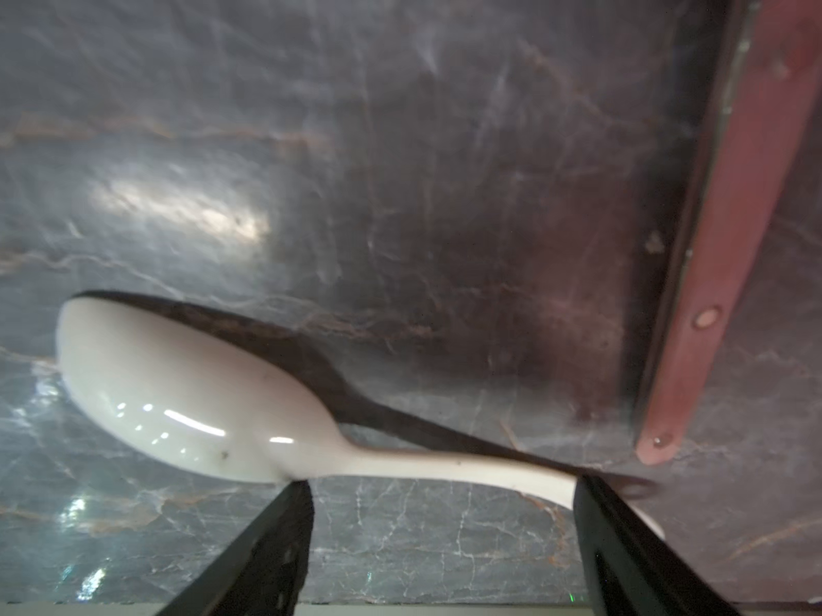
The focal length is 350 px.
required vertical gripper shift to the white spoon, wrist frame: 3.3 cm up.
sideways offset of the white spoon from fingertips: 5.5 cm to the left.
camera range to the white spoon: 7.9 cm.
